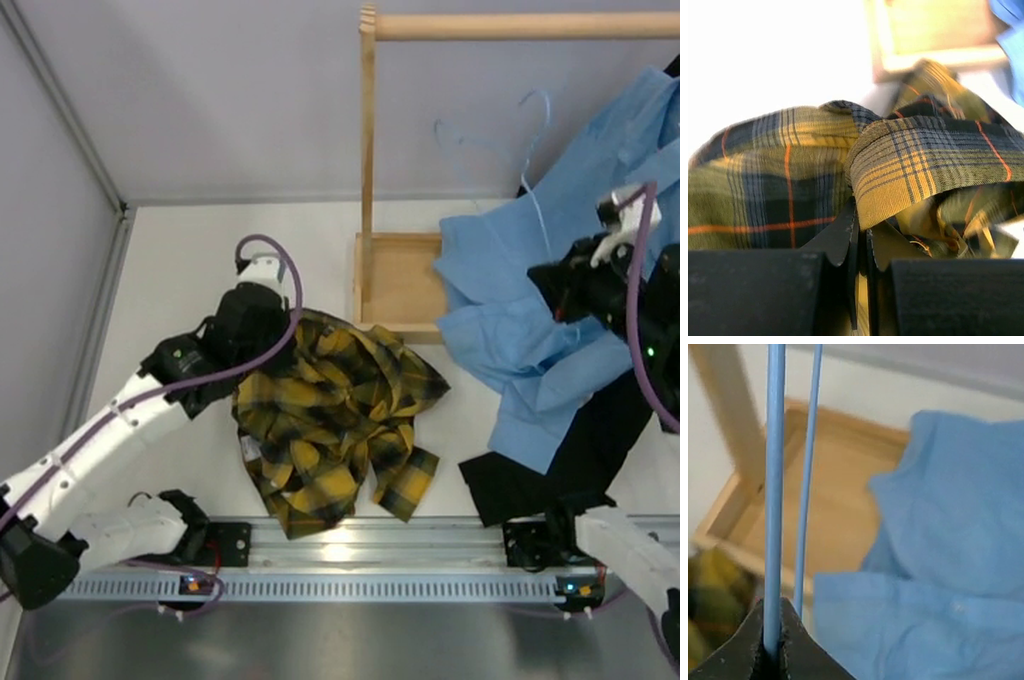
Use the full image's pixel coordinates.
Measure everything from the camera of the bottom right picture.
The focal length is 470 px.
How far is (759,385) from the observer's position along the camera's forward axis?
2.344 feet

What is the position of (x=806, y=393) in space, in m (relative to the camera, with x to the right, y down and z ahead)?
(-0.075, -0.174, 0.702)

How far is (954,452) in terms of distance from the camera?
1.838 ft

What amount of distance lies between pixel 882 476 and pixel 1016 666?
0.25 metres

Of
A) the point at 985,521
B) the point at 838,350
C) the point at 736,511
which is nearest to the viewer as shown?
the point at 985,521

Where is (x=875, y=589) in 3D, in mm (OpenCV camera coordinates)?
(19, 77, 472)

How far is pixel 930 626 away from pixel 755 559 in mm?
196

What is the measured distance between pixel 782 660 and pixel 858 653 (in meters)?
0.39

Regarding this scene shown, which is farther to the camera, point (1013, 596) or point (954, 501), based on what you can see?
point (954, 501)

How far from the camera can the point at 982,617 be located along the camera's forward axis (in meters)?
0.47

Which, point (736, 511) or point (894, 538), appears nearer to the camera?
point (894, 538)

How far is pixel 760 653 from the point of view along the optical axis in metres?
0.10

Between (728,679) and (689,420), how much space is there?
0.66 meters

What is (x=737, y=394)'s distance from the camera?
17.91 inches

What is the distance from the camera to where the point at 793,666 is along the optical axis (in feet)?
0.30

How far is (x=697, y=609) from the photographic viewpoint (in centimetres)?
44.6

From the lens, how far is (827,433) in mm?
635

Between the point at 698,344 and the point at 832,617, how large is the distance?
0.927 ft

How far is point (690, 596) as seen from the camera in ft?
1.48

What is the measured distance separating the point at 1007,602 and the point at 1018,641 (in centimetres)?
4.2

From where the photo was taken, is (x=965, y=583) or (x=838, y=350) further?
(x=838, y=350)

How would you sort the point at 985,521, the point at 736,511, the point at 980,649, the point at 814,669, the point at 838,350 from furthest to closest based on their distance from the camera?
the point at 838,350, the point at 736,511, the point at 985,521, the point at 980,649, the point at 814,669

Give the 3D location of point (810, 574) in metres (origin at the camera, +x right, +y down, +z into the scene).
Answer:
(-0.053, 0.074, 0.547)
